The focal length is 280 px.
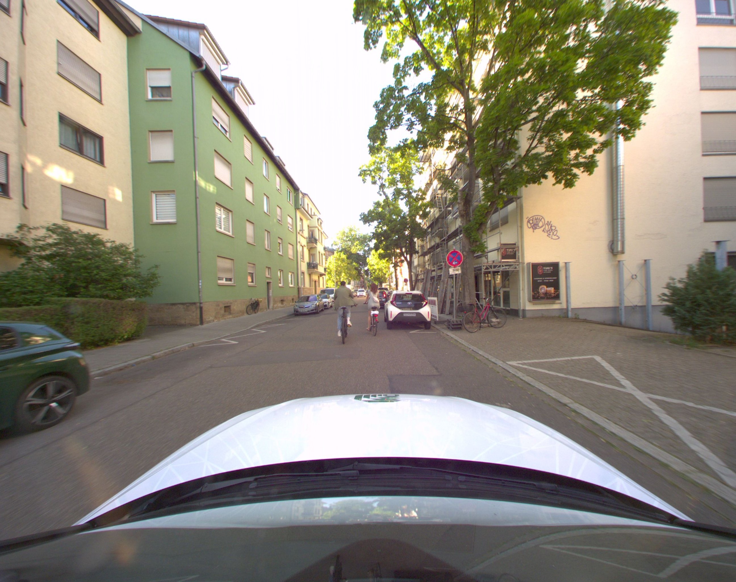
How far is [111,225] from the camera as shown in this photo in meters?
12.3

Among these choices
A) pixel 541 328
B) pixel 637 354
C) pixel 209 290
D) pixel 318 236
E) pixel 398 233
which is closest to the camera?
pixel 637 354

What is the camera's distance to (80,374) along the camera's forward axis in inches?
153

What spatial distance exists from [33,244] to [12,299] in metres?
3.12

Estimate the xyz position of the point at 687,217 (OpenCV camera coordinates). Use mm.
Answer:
(13239, -2970, 11596)

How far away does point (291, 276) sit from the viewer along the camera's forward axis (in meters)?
29.6

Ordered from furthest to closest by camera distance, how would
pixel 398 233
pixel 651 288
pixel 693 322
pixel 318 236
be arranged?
pixel 318 236
pixel 398 233
pixel 651 288
pixel 693 322

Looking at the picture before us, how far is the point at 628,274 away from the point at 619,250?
1.21m

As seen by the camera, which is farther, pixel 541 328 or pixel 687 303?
pixel 541 328

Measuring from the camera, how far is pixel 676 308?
6.15 meters

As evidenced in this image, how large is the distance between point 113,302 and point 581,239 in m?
17.2

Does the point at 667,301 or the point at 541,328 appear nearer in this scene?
the point at 667,301

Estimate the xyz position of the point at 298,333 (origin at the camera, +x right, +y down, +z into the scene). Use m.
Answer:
(-2.97, 1.72, 11.01)

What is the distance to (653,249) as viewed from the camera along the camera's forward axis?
11.6 metres

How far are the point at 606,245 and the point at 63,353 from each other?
641 inches

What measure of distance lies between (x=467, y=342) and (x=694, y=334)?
4854 mm

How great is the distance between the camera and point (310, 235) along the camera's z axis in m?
38.7

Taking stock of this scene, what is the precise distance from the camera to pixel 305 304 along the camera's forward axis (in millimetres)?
19568

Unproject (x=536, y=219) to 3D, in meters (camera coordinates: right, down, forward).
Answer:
(6.87, -2.90, 11.59)

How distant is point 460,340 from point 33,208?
49.0ft

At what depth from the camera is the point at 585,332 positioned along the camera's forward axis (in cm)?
781

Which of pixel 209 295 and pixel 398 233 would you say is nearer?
pixel 209 295

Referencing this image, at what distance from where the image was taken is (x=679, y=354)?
17.4 ft
